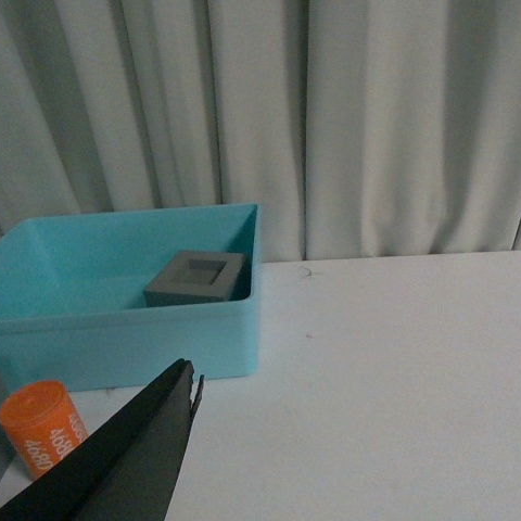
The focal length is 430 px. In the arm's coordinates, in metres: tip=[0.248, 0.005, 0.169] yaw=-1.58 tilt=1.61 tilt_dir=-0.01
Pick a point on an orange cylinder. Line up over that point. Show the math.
Orange cylinder: at (38, 417)
Spot straight below the gripper: below the picture
Gap right in the picture ≈ -0.216 m
Gap up in the picture ≈ 0.146 m
Picture right, in the arm's axes = (cos(yaw), sin(yaw)) = (cos(-1.58), sin(-1.58)) = (-0.009, -1.000)
Picture up, in the arm's axes = (-sin(yaw), cos(yaw)) = (1.000, -0.009)
Move = gap right · picture right + gap up · picture up = -0.216 · (-0.009, -1.000) + 0.146 · (1.000, -0.009) = (0.148, 0.215) m
New position = tip + move = (0.248, 0.005) + (0.148, 0.215) = (0.396, 0.220) m
Distance to move = √(0.148² + 0.215²) = 0.261 m
Lined up to begin with (within 0.02 m)? 0.261 ≥ 0.02, so no
